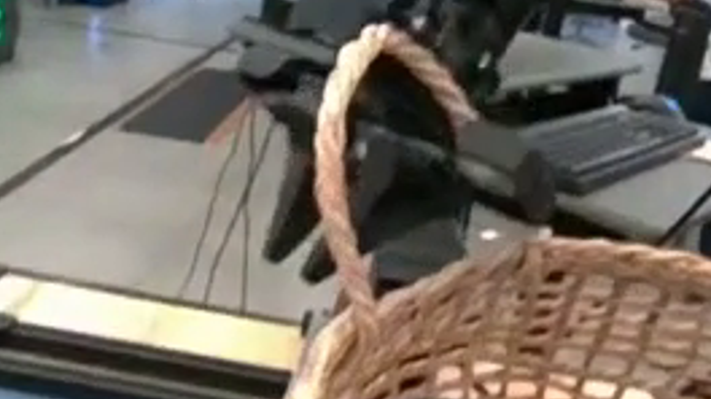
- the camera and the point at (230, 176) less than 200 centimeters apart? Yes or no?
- no
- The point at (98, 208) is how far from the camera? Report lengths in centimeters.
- 319.7 centimeters
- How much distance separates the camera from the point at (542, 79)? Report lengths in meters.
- 1.408 meters
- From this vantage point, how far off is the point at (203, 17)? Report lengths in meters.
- 5.754 meters
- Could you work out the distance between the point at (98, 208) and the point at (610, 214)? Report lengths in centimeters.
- 247.6 centimeters
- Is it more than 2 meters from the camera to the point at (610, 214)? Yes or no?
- no
